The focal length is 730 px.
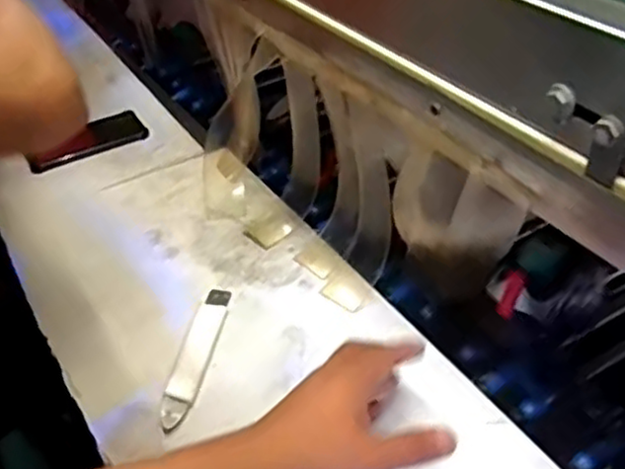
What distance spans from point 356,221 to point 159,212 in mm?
238

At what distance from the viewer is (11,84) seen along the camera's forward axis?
0.523 meters

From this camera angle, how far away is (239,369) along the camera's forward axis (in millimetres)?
646

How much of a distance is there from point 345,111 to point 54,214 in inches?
15.43

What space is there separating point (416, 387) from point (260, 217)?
290 mm

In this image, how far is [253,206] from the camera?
83.3 cm

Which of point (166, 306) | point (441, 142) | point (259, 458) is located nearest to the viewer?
point (259, 458)

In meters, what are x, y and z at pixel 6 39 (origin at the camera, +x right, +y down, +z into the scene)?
(-0.222, -0.142, 0.515)

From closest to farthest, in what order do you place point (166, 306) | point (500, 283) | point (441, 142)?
point (441, 142)
point (500, 283)
point (166, 306)

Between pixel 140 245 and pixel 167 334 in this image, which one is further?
pixel 140 245

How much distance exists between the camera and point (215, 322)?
69.3 cm

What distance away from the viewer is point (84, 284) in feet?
2.468

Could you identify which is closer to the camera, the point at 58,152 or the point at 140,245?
the point at 140,245

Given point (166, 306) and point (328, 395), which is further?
point (166, 306)

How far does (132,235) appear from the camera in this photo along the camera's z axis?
0.808 metres

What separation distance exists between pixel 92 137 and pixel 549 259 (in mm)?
621

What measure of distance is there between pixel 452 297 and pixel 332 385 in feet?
0.877

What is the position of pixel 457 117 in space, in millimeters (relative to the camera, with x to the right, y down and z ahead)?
(105, -85, 536)

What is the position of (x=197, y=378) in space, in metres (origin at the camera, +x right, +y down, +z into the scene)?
(-0.100, 0.126, 0.635)

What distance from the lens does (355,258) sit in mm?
756

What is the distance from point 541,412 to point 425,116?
0.950 feet

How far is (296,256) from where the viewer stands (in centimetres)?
76.9

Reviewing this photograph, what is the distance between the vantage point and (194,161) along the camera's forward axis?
91.8 cm
